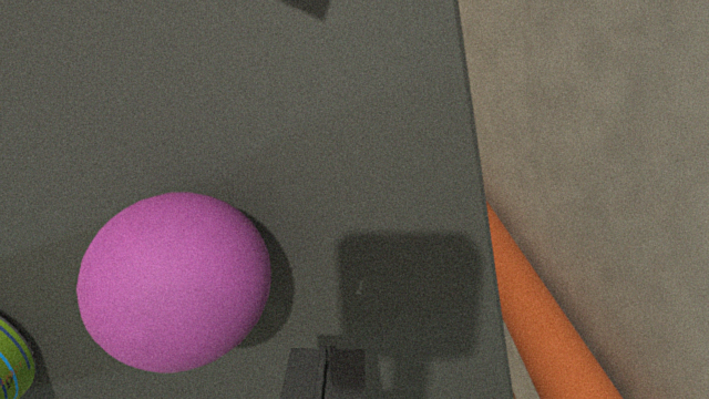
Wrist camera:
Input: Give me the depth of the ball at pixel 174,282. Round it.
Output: 10 cm
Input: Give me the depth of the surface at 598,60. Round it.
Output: 37 cm
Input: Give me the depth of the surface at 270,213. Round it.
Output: 15 cm
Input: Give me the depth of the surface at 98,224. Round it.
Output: 15 cm
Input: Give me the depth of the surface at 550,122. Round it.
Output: 52 cm
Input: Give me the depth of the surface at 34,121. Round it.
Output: 14 cm
